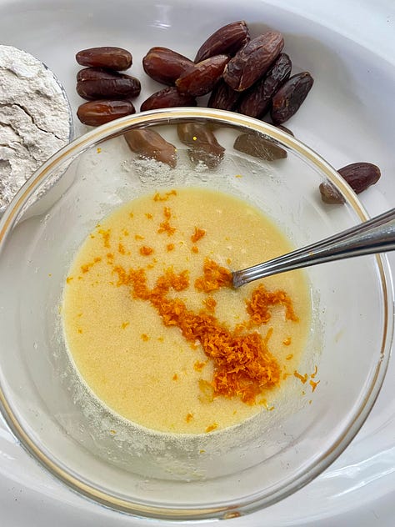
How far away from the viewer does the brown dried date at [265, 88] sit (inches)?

About 20.6 inches

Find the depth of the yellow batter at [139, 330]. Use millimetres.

About 498 millimetres

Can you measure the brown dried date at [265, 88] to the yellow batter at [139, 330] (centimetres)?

About 16.0 centimetres

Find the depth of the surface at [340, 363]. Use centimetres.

About 49.1 centimetres

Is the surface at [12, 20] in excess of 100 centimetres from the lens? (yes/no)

No

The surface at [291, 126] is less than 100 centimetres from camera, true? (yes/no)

Yes

